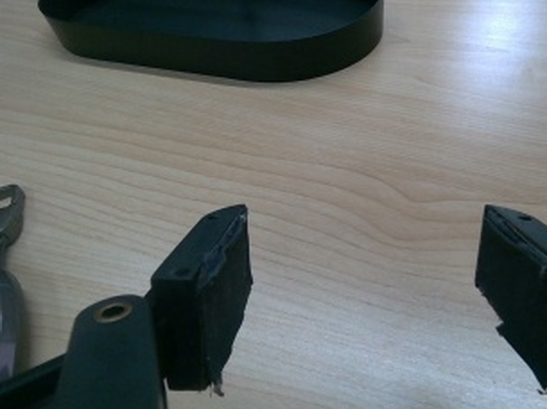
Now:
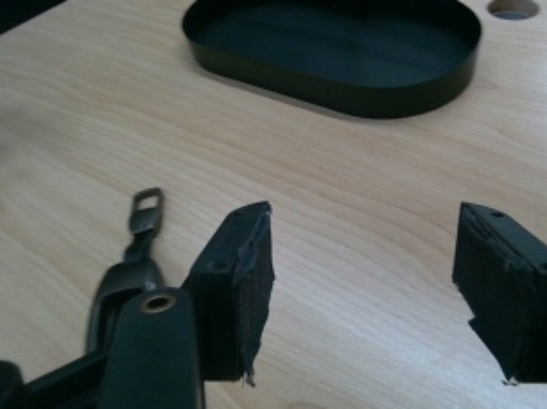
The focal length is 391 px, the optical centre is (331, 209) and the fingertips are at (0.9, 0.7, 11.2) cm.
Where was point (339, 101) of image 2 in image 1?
[243, 67]
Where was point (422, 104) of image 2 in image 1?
[335, 61]
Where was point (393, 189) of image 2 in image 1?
[315, 147]
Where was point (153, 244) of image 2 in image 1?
[8, 253]
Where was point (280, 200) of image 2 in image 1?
[180, 176]
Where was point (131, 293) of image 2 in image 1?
out of view
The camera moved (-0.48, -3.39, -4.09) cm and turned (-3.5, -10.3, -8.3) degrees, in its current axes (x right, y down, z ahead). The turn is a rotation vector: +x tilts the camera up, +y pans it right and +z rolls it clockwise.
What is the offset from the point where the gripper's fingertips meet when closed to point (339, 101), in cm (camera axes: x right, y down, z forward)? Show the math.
Match in image 1: (243, 67)
Lens distortion: small
Without the rotation = (243, 67) rotated by (3.5, 10.3, 8.3) degrees = (336, 36)
Parallax in y = 36 − 101 = -65 px
Pixels from centre = 36 − 209 = -173 px
Depth = (focal length × move down − pixels from centre × move ahead) ÷ parallax = (391 × (-3.39) − (-173) × (-4.09)) ÷ (-65) = (-1325.49 − 707.57) ÷ (-65) = -2033.06 ÷ (-65) = 31.3 cm
Right of the camera = (x − centre x) × depth ÷ focal length = (339 − 331) × 31.3 ÷ 391 = 0.6 cm
Down from the camera = (y − centre y) × depth ÷ focal length = (101 − 209) × 31.3 ÷ 391 = -8.6 cm
Offset = (right, down, depth) − fingertips = (0.6, -8.6, 31.3) − (0.9, 0.7, 11.2) = (-0.3, -9.3, 20.1) cm
Between the fingers? no
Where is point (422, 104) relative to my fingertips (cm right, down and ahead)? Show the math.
Match in image 1: (335, 61)
Lens distortion: small
Without the rotation = (335, 61) rotated by (3.5, 10.3, 8.3) degrees = (431, 37)
Parallax in y = 37 − 104 = -67 px
Pixels from centre = 37 − 209 = -172 px
Depth = (focal length × move down − pixels from centre × move ahead) ÷ parallax = (391 × (-3.39) − (-172) × (-4.09)) ÷ (-67) = (-1325.49 − 703.48) ÷ (-67) = -2028.97 ÷ (-67) = 30.3 cm
Right of the camera = (x − centre x) × depth ÷ focal length = (422 − 331) × 30.3 ÷ 391 = 7.1 cm
Down from the camera = (y − centre y) × depth ÷ focal length = (104 − 209) × 30.3 ÷ 391 = -8.1 cm
Offset = (right, down, depth) − fingertips = (7.1, -8.1, 30.3) − (0.9, 0.7, 11.2) = (6.2, -8.8, 19.1) cm
Between the fingers? no
